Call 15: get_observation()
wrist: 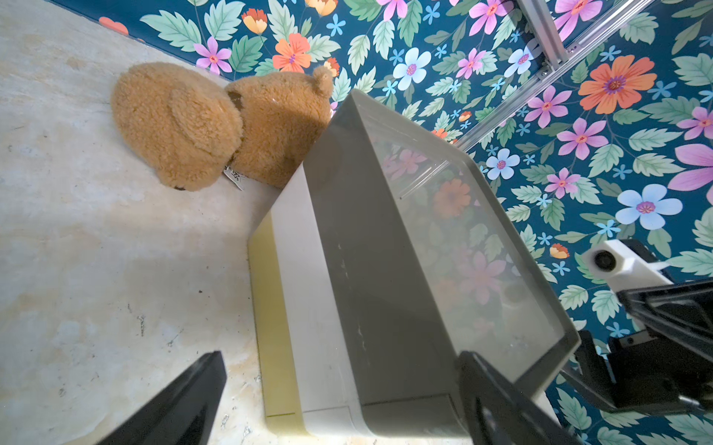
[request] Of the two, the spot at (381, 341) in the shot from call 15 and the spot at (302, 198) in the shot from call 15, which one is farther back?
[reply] the spot at (302, 198) in the shot from call 15
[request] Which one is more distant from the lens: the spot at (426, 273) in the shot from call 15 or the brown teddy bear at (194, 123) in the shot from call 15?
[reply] the brown teddy bear at (194, 123) in the shot from call 15
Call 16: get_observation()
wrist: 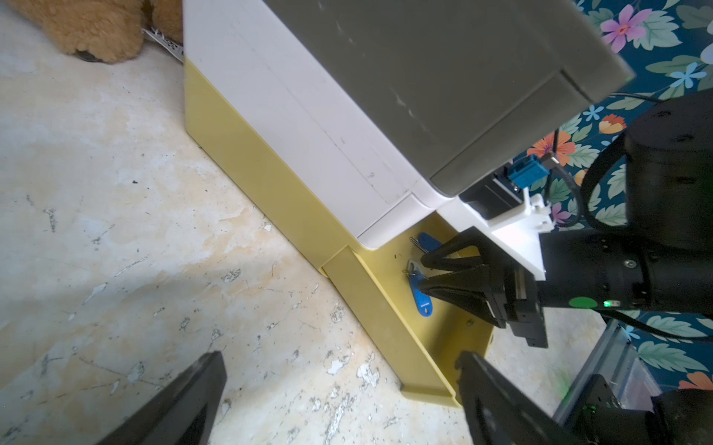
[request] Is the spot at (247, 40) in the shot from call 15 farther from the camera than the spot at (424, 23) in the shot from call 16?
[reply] yep
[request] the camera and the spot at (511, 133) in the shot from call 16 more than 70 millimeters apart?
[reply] yep
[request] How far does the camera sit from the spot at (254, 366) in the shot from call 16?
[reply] 185 millimeters
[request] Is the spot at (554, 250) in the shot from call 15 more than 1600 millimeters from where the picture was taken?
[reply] nope
